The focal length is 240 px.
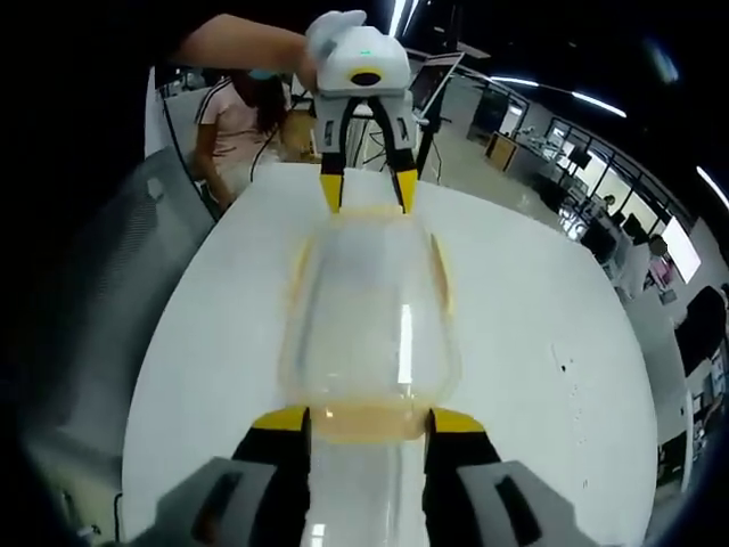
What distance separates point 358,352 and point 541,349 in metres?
0.311

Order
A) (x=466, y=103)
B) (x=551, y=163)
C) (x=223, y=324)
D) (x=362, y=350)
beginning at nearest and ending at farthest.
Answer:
(x=362, y=350) < (x=223, y=324) < (x=551, y=163) < (x=466, y=103)

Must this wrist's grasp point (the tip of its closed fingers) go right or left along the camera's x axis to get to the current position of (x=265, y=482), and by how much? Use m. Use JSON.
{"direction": "left", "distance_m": 0.039}

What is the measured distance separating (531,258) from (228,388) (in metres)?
0.609

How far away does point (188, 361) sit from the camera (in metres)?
0.202

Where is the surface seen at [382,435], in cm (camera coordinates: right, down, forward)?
(0.9, 7.3, 10.8)

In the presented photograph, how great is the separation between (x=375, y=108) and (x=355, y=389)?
256mm

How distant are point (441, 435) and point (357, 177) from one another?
1.816 ft

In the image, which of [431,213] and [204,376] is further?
[431,213]

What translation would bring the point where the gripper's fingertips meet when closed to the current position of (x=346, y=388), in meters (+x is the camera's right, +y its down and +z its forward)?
(-0.024, 0.012, 0.035)

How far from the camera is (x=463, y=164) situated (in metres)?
3.246

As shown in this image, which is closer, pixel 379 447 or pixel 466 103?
pixel 379 447

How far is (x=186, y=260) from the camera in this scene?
0.299 m

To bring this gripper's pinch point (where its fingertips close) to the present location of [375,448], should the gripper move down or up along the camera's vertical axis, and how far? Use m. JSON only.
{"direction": "down", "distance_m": 0.090}

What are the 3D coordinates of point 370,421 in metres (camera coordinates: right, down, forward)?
(0.003, 0.064, 0.109)

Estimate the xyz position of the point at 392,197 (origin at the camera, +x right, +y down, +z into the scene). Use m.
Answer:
(0.058, -0.203, 0.483)

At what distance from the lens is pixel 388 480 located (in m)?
0.172

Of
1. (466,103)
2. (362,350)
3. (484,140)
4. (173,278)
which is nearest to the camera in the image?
(362,350)

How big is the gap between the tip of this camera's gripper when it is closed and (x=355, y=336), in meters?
0.064

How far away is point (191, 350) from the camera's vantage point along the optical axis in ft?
0.692

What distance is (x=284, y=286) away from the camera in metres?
0.288

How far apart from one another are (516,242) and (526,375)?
35.4 centimetres

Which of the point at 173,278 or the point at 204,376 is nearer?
the point at 204,376

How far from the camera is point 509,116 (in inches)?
150.88

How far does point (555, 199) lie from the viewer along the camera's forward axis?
10.476 feet

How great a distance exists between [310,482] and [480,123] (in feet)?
21.561

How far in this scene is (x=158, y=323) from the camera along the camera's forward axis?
0.715 feet
